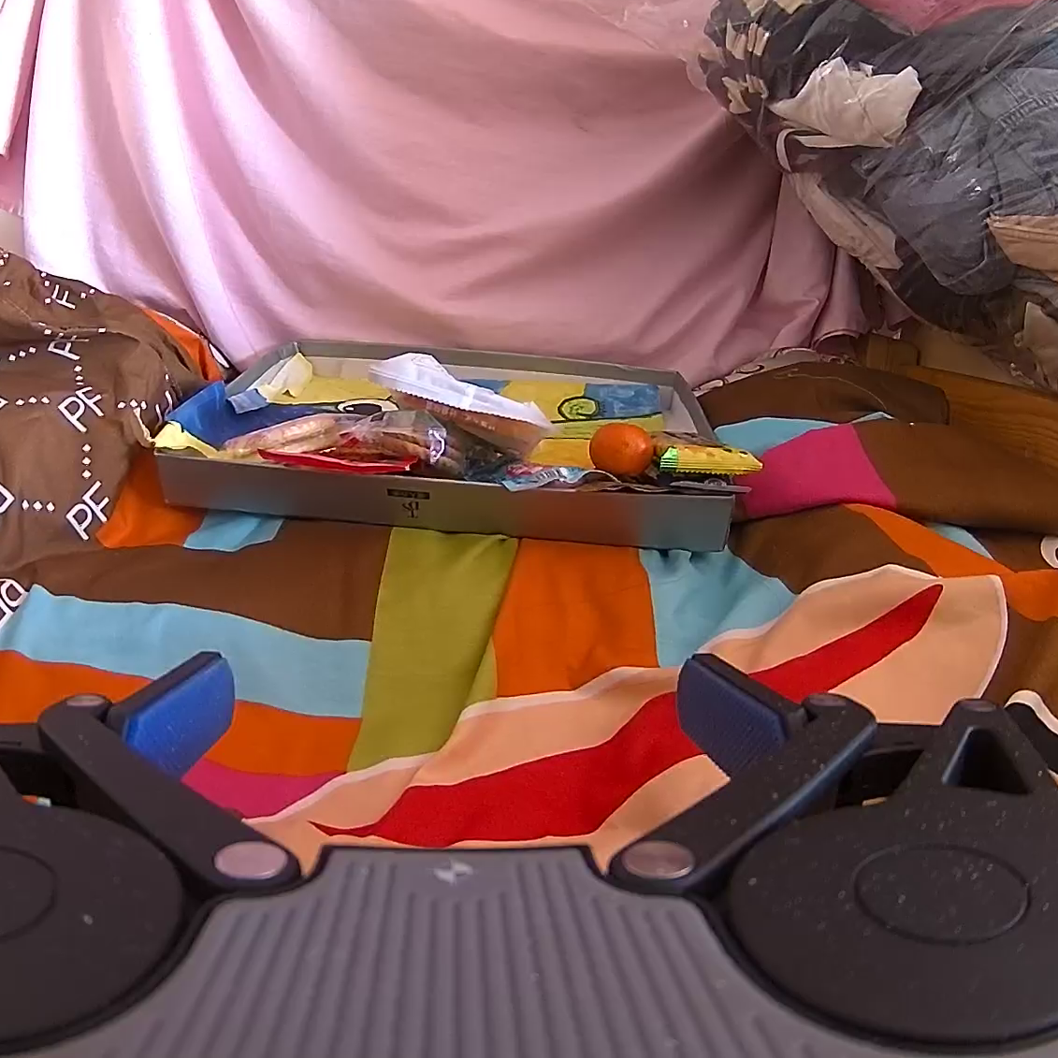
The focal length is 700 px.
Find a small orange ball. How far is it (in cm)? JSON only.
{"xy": [617, 447], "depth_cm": 36.9}
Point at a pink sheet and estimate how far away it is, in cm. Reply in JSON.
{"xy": [274, 93], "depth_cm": 57.7}
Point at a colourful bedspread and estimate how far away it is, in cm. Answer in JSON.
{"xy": [430, 688], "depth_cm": 31.1}
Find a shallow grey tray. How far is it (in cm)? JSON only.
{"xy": [628, 519], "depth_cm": 36.8}
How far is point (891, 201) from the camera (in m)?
0.398
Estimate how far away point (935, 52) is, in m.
0.305
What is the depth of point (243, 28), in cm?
56.1
